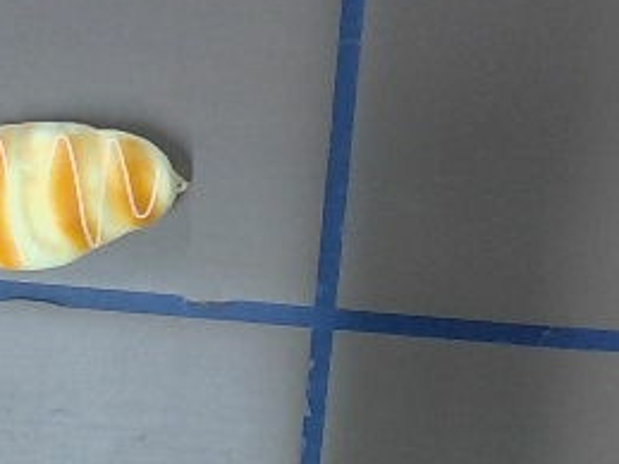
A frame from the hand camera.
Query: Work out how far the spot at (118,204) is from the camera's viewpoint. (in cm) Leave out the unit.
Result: 46.3
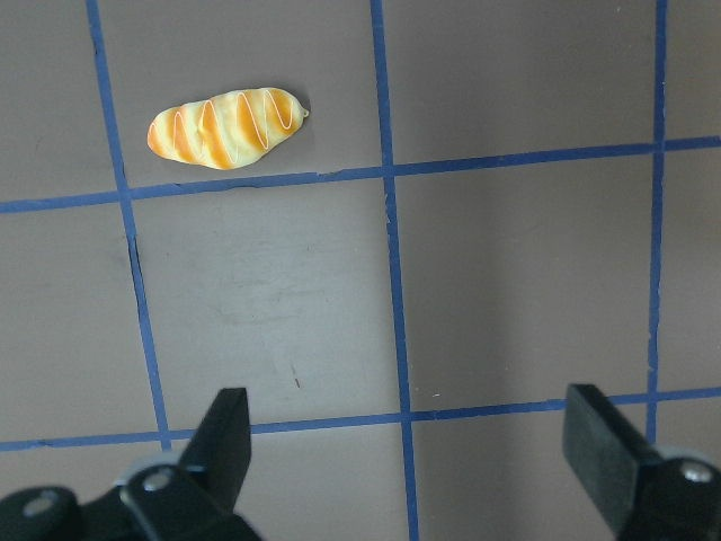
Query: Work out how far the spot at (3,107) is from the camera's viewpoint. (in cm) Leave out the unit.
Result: 45.9
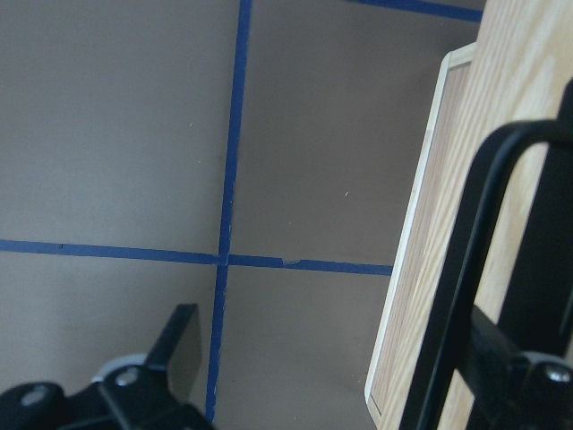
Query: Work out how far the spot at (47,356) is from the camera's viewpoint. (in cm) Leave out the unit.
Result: 37.8
